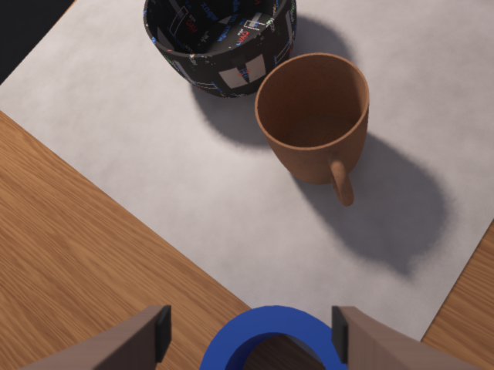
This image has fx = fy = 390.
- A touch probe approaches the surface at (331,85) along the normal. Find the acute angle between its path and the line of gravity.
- ~87°
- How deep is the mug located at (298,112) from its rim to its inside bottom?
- ~7.9 centimeters
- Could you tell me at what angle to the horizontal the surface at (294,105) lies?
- ~84°
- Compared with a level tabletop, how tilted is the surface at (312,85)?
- ~87°
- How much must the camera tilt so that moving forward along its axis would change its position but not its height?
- ~63°
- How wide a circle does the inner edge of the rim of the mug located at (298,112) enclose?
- ~8.2 centimeters
